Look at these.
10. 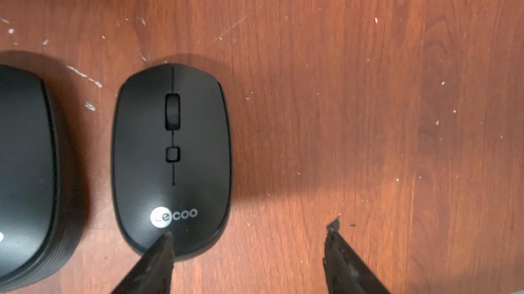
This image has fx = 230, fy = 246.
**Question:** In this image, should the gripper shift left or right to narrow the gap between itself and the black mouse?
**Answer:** Left.

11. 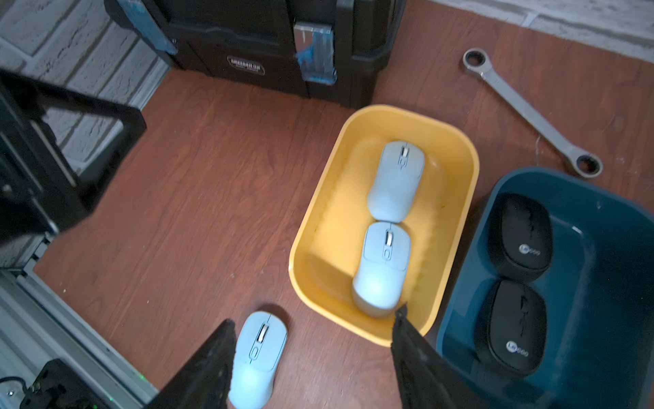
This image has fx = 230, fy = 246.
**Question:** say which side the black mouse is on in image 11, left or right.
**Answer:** Right.

